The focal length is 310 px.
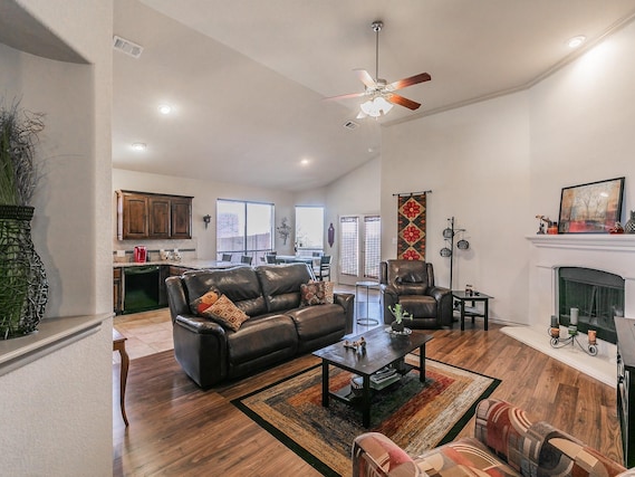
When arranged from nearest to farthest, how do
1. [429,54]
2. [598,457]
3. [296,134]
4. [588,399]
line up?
[598,457]
[588,399]
[429,54]
[296,134]

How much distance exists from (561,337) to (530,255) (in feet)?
4.04

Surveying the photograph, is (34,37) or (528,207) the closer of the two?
(34,37)

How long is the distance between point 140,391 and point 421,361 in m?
2.64

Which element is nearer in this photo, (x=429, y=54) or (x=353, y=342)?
(x=353, y=342)

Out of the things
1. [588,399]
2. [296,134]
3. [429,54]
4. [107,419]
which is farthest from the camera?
[296,134]

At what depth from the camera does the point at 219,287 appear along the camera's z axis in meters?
3.56

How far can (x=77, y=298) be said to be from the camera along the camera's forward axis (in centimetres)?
145

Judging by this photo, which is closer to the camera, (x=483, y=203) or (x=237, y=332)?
(x=237, y=332)

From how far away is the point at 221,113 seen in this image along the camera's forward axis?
17.1ft

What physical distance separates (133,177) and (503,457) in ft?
23.5

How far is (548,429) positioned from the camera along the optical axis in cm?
129

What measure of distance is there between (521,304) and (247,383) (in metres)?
4.31

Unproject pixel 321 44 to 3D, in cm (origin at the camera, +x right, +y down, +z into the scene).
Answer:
(6, -238, 377)

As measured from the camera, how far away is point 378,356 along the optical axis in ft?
8.46

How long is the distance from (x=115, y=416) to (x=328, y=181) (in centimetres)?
771

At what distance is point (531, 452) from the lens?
1.29m

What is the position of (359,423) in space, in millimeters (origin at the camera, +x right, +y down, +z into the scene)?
(326, 1415, 2350)

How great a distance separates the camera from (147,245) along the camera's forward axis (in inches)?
256

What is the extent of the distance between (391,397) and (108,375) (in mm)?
2176

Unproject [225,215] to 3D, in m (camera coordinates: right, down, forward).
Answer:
(-2.42, -0.62, 8.19)

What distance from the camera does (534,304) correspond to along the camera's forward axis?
4.45 m

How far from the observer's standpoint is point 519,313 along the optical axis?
4821mm
